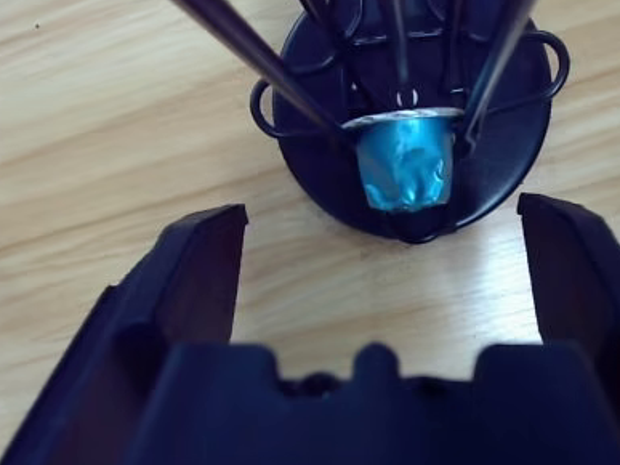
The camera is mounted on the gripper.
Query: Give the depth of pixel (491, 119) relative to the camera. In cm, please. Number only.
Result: 17.7
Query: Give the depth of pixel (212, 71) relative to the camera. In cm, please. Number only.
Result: 21.2
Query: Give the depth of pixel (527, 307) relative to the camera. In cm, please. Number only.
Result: 18.3
